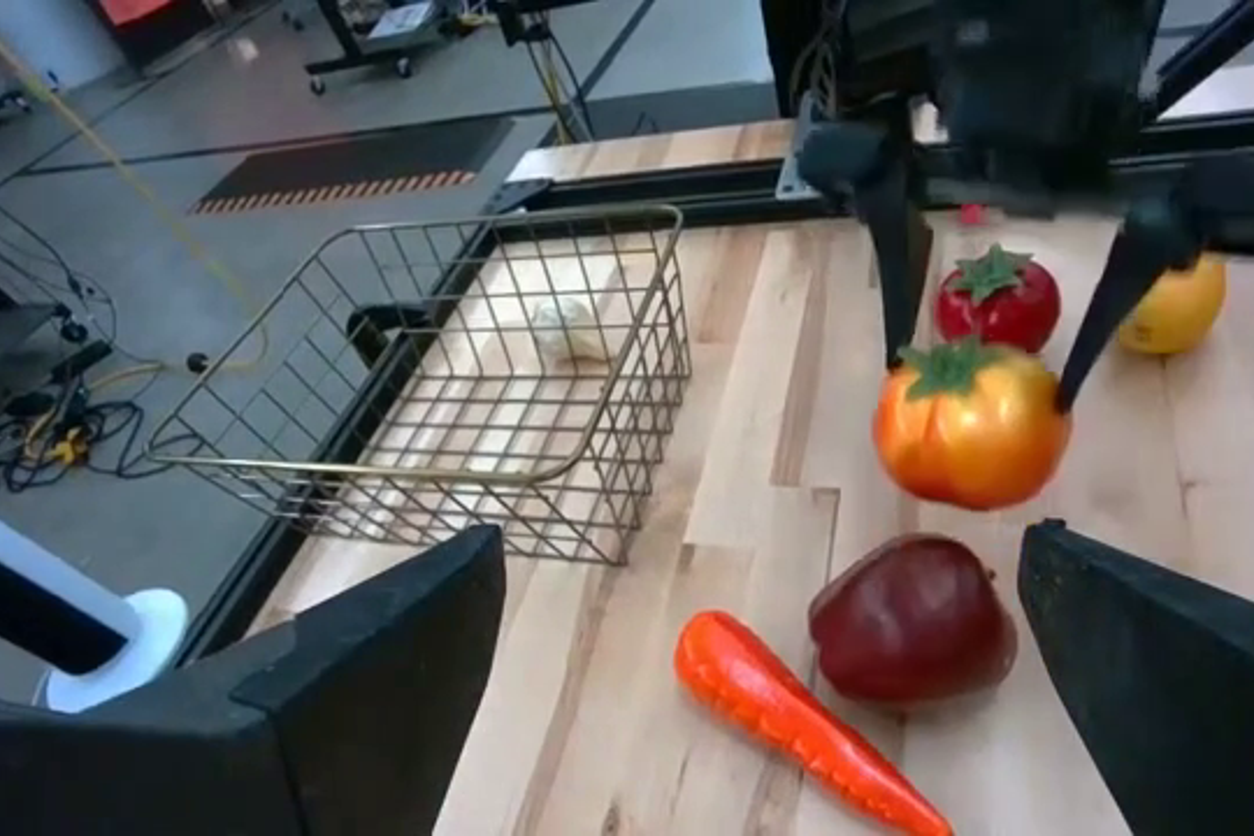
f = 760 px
[request] one word, left or right: which side of the orange carrot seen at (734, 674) is the tomato seen at (967, 421) on in the picture?
[reply] Right.
[request] In the photo, compared with the tomato seen at (967, 421), is the orange carrot down or up?
[reply] Down.
[request] Does the dark red apple have to shift right or left so it's in the horizontal middle of the photo?
[reply] Left.
[request] What vertical direction in the picture is the tomato seen at (967, 421) from the dark red apple, up or down?
[reply] Up.
[request] Looking at the gripper camera image, is the dark red apple narrower than 4.2 cm? Yes or no?
[reply] No.
